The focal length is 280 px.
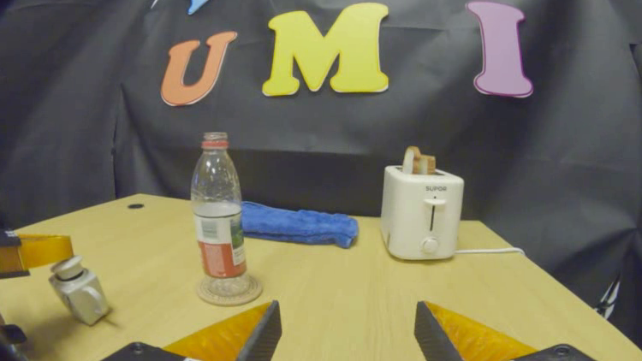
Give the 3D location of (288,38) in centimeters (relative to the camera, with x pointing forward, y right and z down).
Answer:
(75.7, -11.5, -50.5)

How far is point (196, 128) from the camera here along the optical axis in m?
0.906

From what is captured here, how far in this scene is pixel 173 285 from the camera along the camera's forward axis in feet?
1.156

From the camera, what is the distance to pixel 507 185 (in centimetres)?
58.8

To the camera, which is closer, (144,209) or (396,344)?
(396,344)

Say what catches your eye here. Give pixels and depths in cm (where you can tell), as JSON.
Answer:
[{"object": "water bottle", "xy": [217, 214]}, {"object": "worktop", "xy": [349, 325], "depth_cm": 29.1}, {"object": "small pale teapot", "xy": [77, 291]}]

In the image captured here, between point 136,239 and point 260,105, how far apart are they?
1.818ft

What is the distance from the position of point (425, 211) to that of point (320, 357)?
307 millimetres

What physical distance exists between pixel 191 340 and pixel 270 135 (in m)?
0.748

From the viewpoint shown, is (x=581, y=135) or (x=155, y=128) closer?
(x=581, y=135)

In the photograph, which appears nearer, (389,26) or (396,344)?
(396,344)

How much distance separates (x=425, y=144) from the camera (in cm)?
65.1

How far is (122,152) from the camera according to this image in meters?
1.057

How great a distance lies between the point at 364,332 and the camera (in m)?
0.275

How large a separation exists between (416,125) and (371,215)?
0.970ft

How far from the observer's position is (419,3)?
617mm

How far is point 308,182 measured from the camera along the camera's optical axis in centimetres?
77.2

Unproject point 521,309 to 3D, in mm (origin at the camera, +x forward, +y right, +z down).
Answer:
(269, 275, 206)
